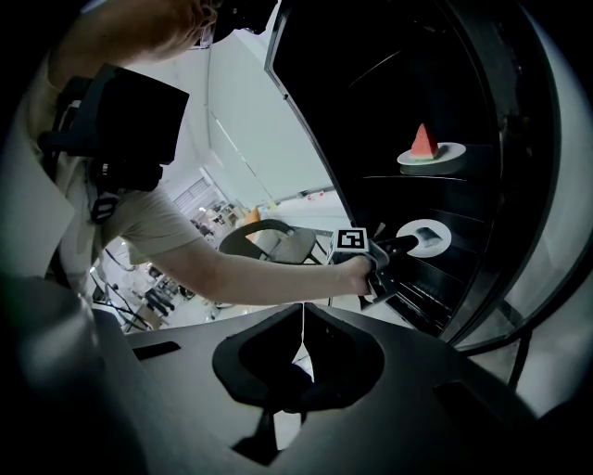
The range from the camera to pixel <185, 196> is 402.4 centimetres.
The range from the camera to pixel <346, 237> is 26.8 centimetres.
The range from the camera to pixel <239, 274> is 22.0 centimetres.
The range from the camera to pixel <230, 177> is 328.3 centimetres.
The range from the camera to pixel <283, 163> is 149.2 centimetres.
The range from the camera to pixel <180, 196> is 395.0 centimetres.
